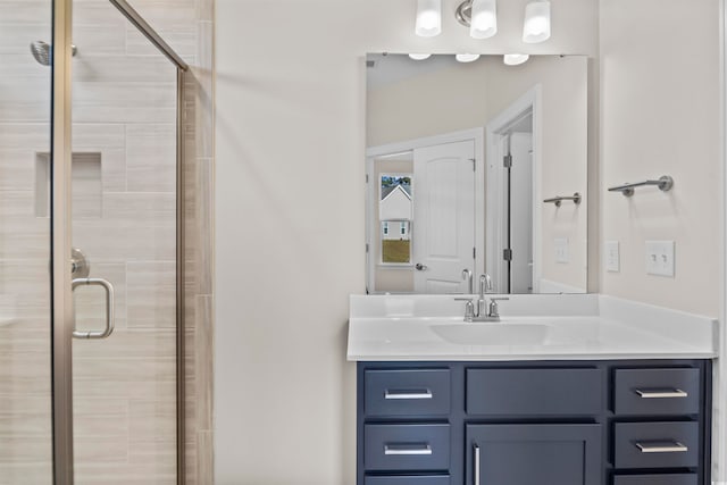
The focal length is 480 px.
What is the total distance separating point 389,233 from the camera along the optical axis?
1947 millimetres

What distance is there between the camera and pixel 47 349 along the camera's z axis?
113 cm

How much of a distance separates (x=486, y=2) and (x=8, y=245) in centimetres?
177

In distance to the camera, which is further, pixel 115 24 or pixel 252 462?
pixel 252 462

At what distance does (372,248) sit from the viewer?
195 cm

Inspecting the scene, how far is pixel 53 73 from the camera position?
43.5 inches

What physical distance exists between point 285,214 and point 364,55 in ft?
2.37

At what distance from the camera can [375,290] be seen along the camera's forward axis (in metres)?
1.96

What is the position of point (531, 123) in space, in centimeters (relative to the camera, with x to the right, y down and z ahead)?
(68, -49, 195)

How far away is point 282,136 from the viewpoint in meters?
1.93

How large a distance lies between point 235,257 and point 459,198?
94cm

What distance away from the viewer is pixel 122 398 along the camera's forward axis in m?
1.50

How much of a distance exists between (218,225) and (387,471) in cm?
113

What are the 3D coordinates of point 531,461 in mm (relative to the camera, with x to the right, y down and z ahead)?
(485, 635, 1385)

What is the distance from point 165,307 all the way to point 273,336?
16.9 inches

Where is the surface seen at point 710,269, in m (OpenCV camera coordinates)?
(1.05, 0.08, 1.44)

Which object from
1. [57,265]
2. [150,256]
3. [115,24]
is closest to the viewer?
[57,265]

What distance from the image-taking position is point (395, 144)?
6.39 ft

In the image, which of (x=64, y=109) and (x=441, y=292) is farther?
(x=441, y=292)

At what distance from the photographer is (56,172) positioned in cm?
112

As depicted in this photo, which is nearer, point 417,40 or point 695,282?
point 695,282

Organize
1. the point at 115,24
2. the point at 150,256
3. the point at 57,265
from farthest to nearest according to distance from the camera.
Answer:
the point at 150,256 > the point at 115,24 > the point at 57,265

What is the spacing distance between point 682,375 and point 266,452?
1.51m
